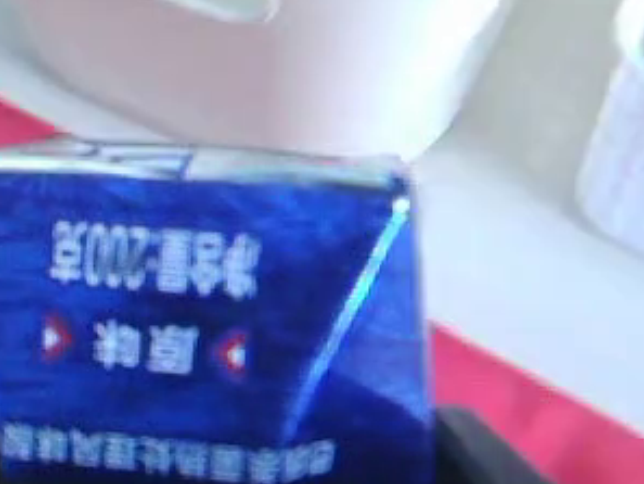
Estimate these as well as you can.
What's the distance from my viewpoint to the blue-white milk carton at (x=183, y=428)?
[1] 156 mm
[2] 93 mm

[2]

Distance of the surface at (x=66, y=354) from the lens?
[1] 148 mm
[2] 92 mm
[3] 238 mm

[2]

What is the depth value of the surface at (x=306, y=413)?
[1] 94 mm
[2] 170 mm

[1]

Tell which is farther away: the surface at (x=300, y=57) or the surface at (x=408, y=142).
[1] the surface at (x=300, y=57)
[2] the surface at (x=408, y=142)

[2]

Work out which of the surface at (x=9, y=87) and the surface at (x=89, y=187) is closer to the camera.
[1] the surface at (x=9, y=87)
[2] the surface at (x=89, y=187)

[2]

